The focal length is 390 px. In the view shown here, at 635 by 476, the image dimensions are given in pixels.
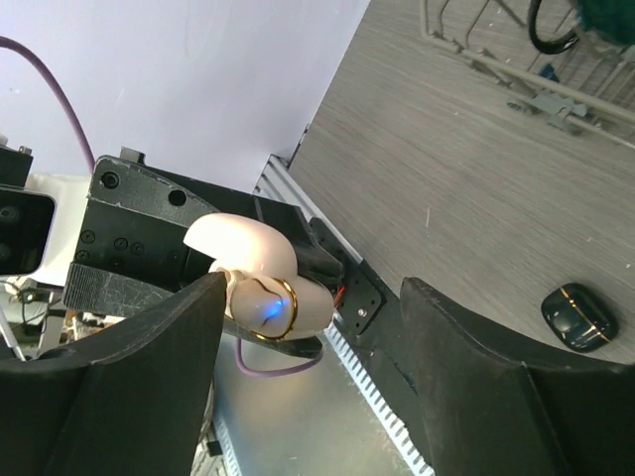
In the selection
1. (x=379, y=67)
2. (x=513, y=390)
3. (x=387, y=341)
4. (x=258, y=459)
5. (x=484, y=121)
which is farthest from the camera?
(x=258, y=459)

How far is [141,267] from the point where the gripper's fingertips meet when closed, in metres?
0.098

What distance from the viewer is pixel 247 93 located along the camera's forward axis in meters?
0.672

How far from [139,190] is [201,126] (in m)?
0.539

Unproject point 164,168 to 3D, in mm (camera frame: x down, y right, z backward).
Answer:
(-123, -273, -684)

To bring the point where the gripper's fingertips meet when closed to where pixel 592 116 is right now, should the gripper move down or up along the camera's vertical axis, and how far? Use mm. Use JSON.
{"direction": "up", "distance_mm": 111}

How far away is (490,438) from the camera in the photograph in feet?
0.237

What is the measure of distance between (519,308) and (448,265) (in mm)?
86

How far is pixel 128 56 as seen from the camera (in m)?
0.562

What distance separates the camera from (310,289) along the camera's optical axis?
0.136m

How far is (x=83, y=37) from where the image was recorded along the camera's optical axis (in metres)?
0.525

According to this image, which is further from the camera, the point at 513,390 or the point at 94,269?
the point at 94,269

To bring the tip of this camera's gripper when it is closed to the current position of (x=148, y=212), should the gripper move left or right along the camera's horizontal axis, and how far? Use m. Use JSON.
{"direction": "left", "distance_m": 0.074}

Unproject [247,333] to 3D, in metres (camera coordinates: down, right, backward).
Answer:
(0.038, -0.029, -0.155)

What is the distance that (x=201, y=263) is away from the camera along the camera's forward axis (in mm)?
203

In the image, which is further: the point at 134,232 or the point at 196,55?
the point at 196,55

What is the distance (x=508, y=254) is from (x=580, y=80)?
16.9cm

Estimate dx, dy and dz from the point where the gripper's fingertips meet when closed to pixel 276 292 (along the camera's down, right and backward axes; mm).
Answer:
(0, -11, 19)

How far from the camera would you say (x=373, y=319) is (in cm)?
49.6

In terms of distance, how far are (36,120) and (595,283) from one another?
2.343 feet

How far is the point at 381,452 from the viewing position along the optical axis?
458mm

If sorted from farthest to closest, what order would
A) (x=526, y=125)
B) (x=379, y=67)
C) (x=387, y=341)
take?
(x=379, y=67) > (x=387, y=341) > (x=526, y=125)

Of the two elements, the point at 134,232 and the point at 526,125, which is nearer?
the point at 134,232

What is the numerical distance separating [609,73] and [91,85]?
63.1 centimetres

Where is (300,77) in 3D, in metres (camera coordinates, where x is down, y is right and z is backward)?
(-0.287, -0.034, -0.697)

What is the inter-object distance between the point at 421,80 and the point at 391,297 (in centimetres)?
27.8

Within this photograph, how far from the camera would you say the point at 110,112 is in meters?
0.595
